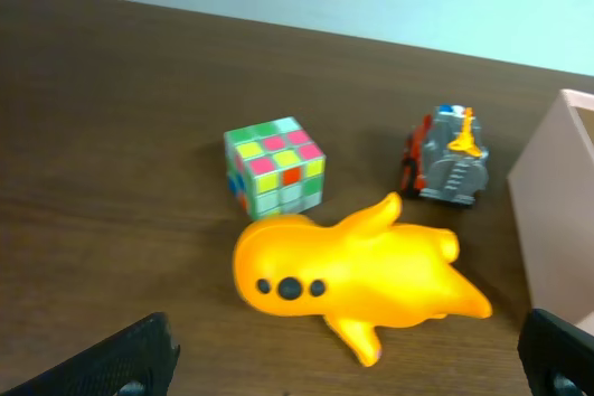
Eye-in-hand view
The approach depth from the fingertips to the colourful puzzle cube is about 17.9 centimeters.
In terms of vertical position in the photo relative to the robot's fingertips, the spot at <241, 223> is further up.
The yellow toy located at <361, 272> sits 11.1 centimeters from the gripper's fingertips.
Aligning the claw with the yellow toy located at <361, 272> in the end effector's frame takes 0.6 centimeters to the right and 5.4 centimeters down.
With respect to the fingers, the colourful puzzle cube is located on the left.
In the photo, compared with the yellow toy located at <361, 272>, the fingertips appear lower.
